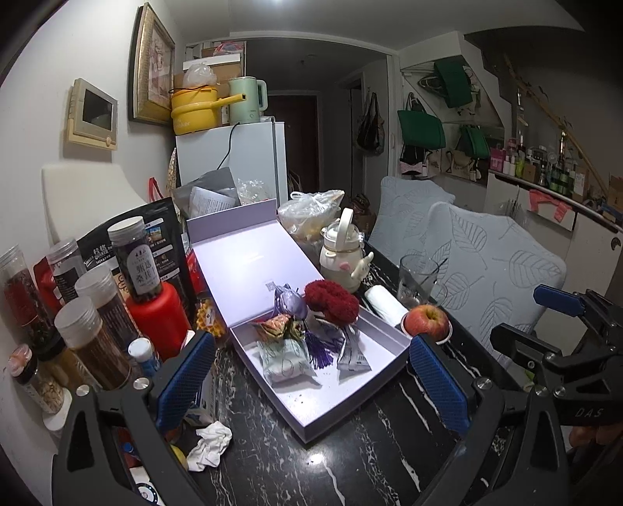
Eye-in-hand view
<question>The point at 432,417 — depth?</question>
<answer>Somewhere near 26.9 centimeters.</answer>
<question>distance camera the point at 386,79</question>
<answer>It's about 156.1 centimeters away.</answer>
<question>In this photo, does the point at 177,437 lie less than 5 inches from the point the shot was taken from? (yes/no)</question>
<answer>No</answer>
